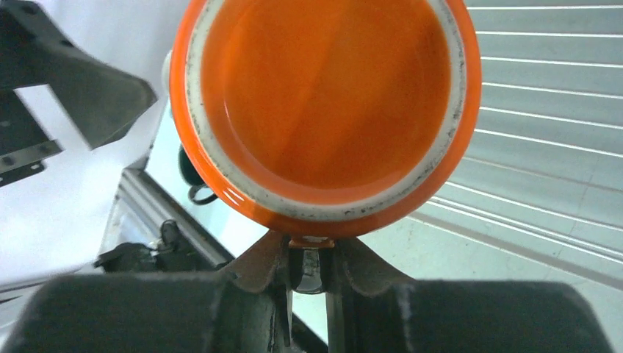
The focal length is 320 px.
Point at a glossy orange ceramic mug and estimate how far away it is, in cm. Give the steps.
Position in the image: (325, 87)
Endpoints: (175, 119), (475, 119)
Size in the image = 475 − 175 = 300 px
Actual size ≈ 8.0 cm
Distance = focal length × actual size / size in the image = 320 × 8.0 / 300 = 8.5 cm
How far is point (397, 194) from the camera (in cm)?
8.3
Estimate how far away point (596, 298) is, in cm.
28.1
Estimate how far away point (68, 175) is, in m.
0.648
